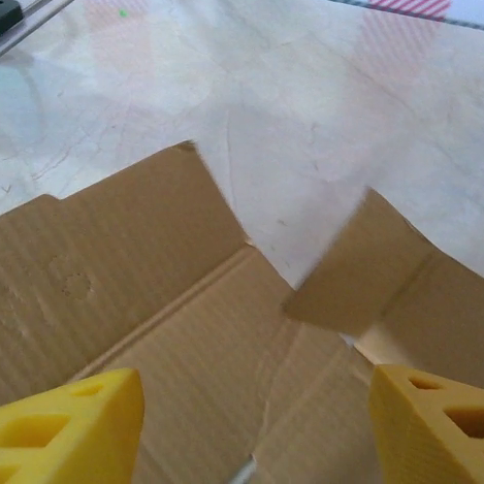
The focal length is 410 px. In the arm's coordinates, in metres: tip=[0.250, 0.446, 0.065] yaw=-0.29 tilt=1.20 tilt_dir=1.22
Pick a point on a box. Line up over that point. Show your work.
Box: pixel (290, 400)
Spot straight below the gripper: (230, 450)
Offset right in the picture ≈ 0.020 m
Offset up in the picture ≈ 0.016 m
Picture right, in the arm's axes = (cos(yaw), sin(yaw)) = (cos(-0.29), sin(-0.29)) = (0.958, -0.286)
Picture up, in the arm's axes = (-sin(yaw), cos(yaw)) = (0.286, 0.958)
Move = offset right * picture right + offset up * picture up = 0.020 * (0.958, -0.286) + 0.016 * (0.286, 0.958) = (0.024, 0.010) m
New position = tip + move = (0.250, 0.446) + (0.024, 0.010) = (0.274, 0.456) m
Length of the move = sqrt(0.024^2 + 0.010^2) = 0.026 m
Lined up before moving (within 0.02 m)? 0.026 >= 0.02, so no
